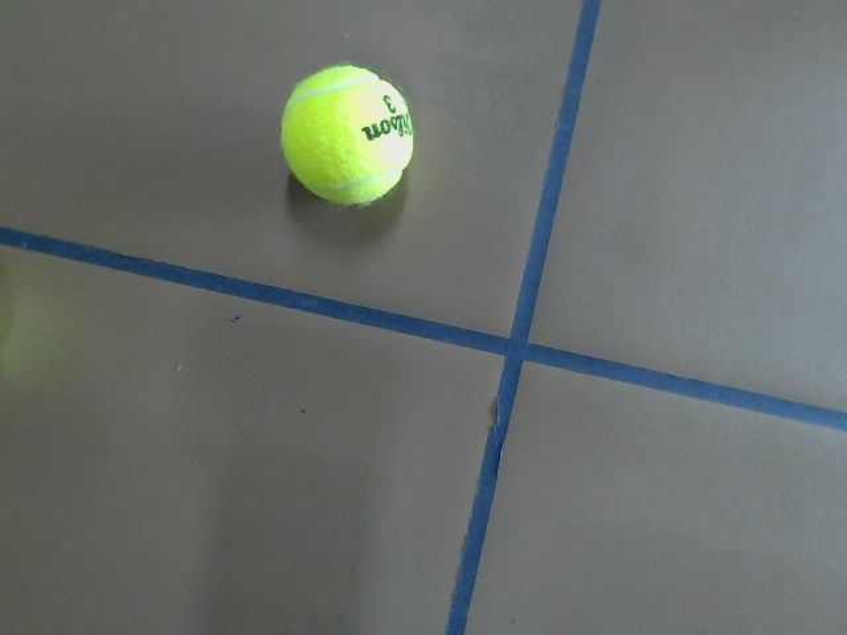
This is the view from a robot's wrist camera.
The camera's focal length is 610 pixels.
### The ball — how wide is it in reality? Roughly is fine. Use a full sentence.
The width across the ball works out to 0.06 metres.

